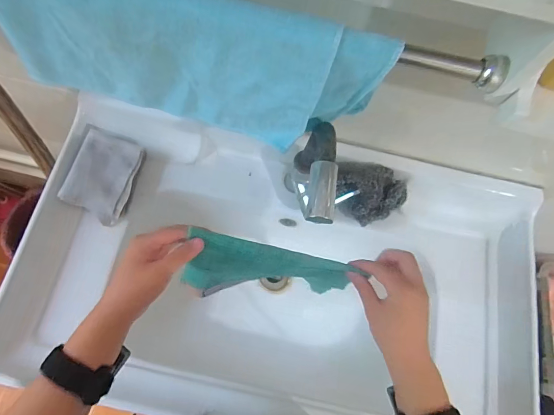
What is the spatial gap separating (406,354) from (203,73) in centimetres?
35.5

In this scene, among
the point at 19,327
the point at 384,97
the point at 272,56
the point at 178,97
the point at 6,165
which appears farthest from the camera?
the point at 6,165

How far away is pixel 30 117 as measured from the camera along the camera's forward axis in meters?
1.172

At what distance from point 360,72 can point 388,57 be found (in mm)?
29

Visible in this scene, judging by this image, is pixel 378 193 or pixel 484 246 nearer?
pixel 378 193

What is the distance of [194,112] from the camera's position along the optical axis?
0.437 m

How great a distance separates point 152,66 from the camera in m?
0.374

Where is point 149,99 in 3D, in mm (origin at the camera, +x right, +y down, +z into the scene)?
(-154, -131, 425)

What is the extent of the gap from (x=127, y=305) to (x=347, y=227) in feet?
1.341

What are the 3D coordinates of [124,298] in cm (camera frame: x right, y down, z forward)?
(-14.7, 8.8, 33.4)

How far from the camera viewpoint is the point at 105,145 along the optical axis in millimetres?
588

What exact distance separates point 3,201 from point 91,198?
0.911 metres

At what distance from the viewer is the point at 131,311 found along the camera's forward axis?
0.344m

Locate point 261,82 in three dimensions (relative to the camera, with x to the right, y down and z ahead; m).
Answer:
(-0.016, -0.126, 0.361)

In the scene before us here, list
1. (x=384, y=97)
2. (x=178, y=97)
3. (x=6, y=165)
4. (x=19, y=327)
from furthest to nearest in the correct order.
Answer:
(x=6, y=165) → (x=384, y=97) → (x=19, y=327) → (x=178, y=97)

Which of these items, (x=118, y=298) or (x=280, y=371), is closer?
(x=118, y=298)

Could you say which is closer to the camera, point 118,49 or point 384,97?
point 118,49

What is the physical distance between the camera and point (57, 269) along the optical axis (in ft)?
1.777

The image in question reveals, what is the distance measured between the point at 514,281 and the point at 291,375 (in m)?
0.398

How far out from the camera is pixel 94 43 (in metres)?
0.356

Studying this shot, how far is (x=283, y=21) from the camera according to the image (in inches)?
11.91

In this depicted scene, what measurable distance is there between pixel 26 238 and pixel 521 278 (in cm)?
78.0

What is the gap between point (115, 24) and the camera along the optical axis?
328 millimetres
